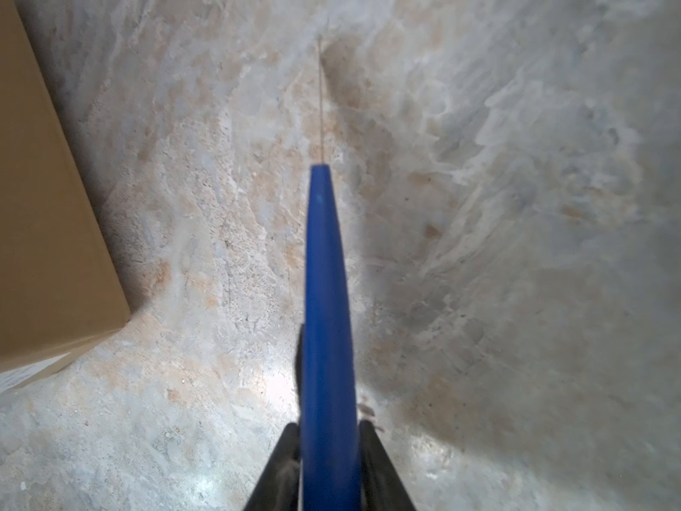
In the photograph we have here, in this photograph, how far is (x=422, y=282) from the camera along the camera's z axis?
4.17 inches

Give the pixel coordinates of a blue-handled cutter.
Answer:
(327, 288)

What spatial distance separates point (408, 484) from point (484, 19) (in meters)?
0.15

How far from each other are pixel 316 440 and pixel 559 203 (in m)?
0.10

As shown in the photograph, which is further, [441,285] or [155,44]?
[155,44]

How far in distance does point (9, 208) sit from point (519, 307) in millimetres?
208

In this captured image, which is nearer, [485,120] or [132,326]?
[485,120]

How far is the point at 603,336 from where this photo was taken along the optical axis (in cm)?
9.0

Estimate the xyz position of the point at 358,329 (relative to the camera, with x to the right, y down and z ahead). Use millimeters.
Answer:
(7, 28, 114)

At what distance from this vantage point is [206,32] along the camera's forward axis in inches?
5.18

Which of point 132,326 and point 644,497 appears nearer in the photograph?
point 644,497

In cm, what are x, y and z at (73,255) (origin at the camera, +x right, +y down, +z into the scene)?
(-13.4, 0.0, 13.5)

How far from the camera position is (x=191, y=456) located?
0.14 m

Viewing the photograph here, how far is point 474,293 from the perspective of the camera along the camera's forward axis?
0.10 m

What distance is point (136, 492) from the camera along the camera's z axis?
16.1 centimetres

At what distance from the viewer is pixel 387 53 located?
10.8cm

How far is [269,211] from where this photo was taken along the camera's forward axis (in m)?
0.12

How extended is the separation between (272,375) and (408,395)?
0.197 ft
